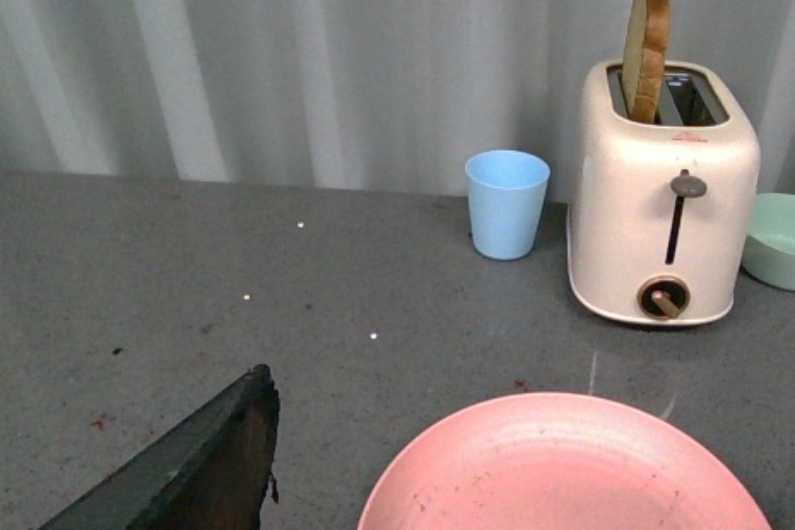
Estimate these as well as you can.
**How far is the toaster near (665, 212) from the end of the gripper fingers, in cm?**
41.5

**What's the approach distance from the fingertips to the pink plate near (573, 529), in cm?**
18.9

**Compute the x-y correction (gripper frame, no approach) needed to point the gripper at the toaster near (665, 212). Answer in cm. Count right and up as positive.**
[11.6, -15.7]

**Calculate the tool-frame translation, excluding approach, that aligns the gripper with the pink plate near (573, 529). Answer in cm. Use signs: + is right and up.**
[3.8, -27.8]

